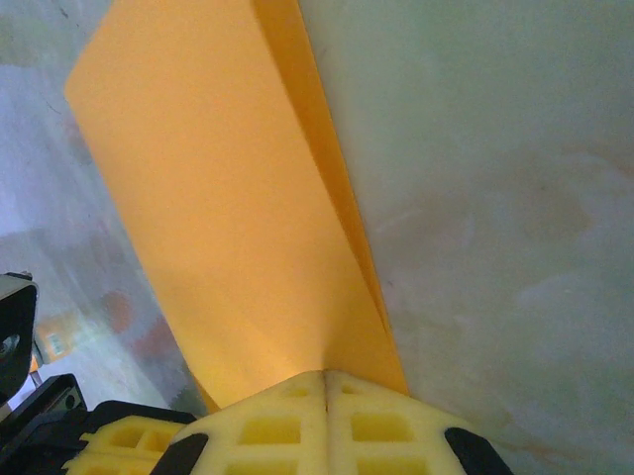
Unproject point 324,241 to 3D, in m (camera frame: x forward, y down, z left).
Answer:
(0.077, 0.001, -0.001)

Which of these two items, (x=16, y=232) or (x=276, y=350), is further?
(x=16, y=232)

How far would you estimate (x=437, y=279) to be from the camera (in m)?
0.066

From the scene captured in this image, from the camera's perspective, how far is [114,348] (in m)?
0.220

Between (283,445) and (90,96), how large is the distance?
0.123m

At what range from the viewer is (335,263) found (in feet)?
0.255

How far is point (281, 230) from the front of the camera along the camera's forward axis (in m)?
0.084

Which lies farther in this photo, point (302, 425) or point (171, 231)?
point (171, 231)

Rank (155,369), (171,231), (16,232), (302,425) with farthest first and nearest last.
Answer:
(16,232) → (155,369) → (171,231) → (302,425)

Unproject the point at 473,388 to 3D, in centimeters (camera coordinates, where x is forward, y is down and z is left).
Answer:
(6.8, 2.7, -2.7)

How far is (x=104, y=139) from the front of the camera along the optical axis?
13.0 centimetres

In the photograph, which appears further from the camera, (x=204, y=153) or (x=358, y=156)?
(x=204, y=153)

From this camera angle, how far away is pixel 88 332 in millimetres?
251

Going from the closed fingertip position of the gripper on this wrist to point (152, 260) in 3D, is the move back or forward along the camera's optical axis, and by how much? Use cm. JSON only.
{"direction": "forward", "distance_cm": 4.6}

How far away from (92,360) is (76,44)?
22.1cm

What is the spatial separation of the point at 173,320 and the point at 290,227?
0.283 feet

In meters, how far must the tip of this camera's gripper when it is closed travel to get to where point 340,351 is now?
0.013

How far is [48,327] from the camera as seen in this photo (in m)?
0.355

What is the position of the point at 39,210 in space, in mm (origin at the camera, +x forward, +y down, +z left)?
(236, -17, 173)

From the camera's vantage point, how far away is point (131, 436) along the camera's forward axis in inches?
5.65

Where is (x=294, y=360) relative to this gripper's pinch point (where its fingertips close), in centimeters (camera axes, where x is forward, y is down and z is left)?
(0.7, -0.5, 0.8)

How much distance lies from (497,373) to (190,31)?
8.9 cm

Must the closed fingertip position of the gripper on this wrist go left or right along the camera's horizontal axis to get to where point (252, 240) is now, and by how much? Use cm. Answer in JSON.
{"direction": "left", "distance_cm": 1.8}

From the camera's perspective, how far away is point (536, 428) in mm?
62

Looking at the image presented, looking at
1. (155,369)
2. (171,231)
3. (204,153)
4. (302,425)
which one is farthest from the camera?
(155,369)

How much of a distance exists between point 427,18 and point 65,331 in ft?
1.134

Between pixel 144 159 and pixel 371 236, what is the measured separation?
7.8 cm
